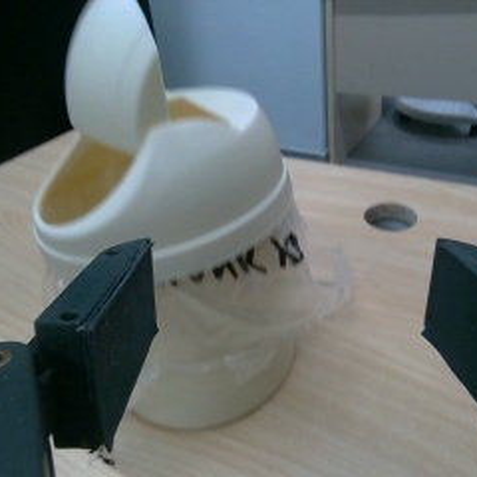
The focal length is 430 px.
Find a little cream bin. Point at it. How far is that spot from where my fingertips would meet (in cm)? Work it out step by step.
Where the fingertips would meet: at (289, 271), depth ≈ 11.2 cm
Little cream bin: at (173, 247), depth ≈ 18.0 cm
Ahead = object depth − fingertip depth = 18.0 − 11.2 = 6.8 cm
Right of the fingertips ≈ -4.3 cm
Down from the fingertips ≈ -0.5 cm
Straight-line distance = √(ahead² + right² + down²) = √(6.8² + (-4.3)² + (-0.5)²) = 8.1 cm
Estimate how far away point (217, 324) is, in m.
0.207
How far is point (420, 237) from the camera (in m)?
0.385
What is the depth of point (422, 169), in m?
1.610
